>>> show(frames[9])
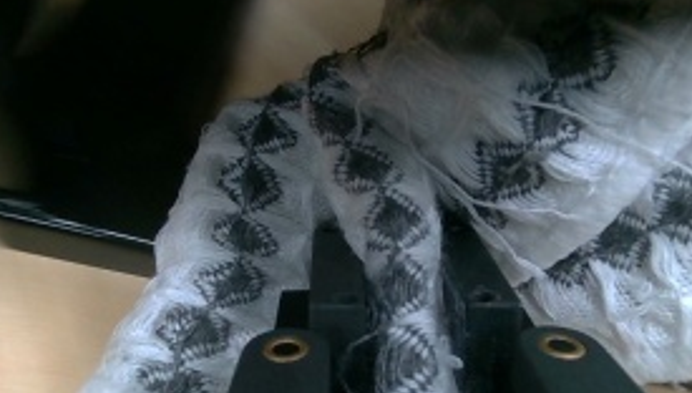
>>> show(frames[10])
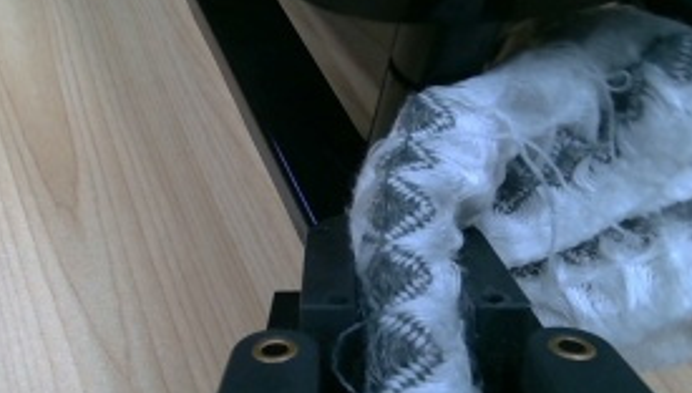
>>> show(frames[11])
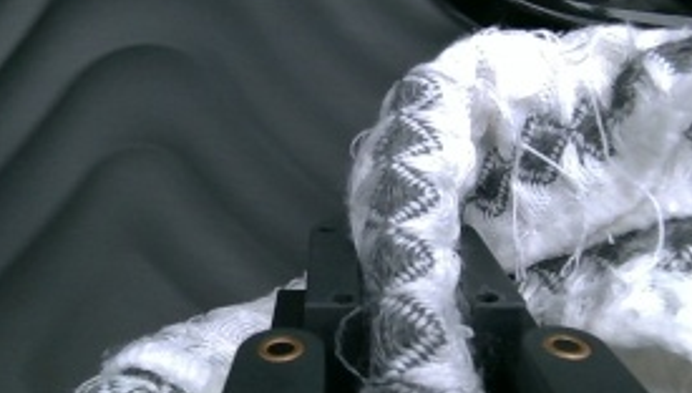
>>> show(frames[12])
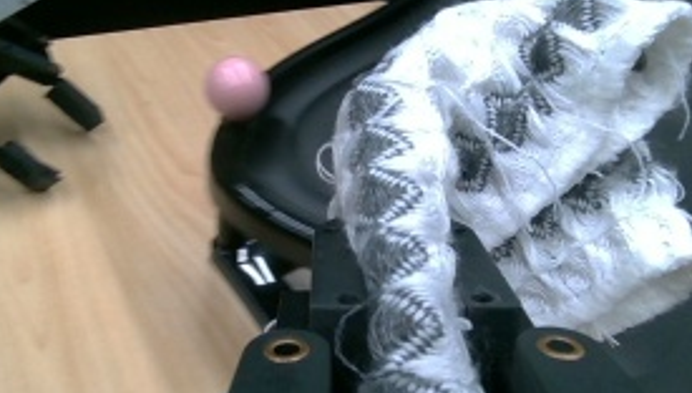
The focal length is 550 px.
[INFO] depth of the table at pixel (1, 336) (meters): 0.296
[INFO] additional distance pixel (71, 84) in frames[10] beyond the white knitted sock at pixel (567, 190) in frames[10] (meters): 0.092
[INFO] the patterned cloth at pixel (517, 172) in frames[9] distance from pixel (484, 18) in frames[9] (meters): 0.026
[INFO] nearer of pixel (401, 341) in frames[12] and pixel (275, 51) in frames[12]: pixel (401, 341) in frames[12]
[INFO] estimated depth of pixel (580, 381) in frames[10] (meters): 0.062
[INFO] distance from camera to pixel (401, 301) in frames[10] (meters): 0.074
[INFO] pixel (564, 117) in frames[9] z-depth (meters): 0.088
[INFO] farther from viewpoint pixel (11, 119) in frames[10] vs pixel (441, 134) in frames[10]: pixel (11, 119) in frames[10]
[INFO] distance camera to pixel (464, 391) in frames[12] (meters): 0.067
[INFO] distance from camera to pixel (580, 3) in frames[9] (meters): 0.088
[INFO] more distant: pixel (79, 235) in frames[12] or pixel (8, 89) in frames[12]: pixel (8, 89) in frames[12]
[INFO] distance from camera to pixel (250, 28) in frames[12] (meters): 0.586
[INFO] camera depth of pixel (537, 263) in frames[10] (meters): 0.095
